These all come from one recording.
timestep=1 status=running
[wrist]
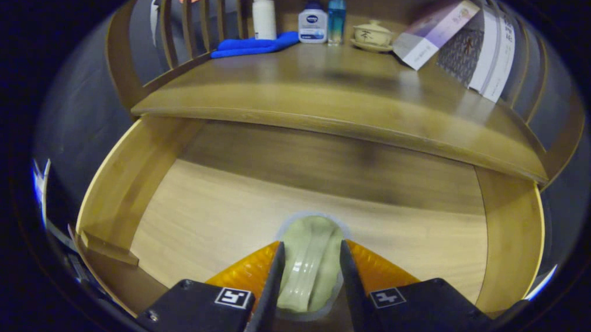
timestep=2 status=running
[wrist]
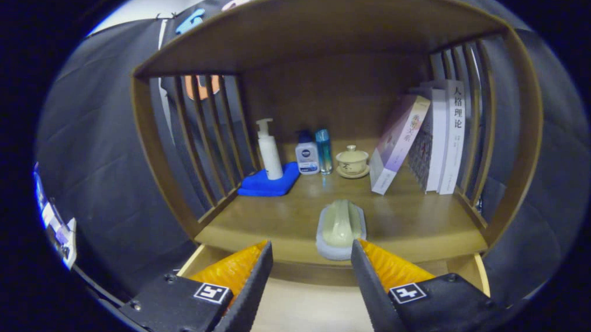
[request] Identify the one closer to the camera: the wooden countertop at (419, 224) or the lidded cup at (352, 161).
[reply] wooden countertop
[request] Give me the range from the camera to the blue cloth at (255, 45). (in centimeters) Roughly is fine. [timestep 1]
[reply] 26
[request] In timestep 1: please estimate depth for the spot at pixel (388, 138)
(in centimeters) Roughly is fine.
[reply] 11
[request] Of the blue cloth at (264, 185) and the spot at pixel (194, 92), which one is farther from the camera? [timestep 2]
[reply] blue cloth at (264, 185)
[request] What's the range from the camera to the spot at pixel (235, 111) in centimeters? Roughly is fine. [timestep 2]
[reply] 52
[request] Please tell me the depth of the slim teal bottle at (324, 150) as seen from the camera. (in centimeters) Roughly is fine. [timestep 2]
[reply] 49
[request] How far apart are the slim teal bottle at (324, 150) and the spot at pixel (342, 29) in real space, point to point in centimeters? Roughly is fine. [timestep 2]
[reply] 35
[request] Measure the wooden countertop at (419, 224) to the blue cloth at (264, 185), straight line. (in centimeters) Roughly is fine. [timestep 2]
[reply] 36
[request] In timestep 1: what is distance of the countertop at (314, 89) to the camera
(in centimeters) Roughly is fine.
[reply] 15
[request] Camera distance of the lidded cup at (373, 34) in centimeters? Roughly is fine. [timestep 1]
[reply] 23
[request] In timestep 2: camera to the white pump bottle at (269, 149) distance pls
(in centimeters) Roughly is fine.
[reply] 49
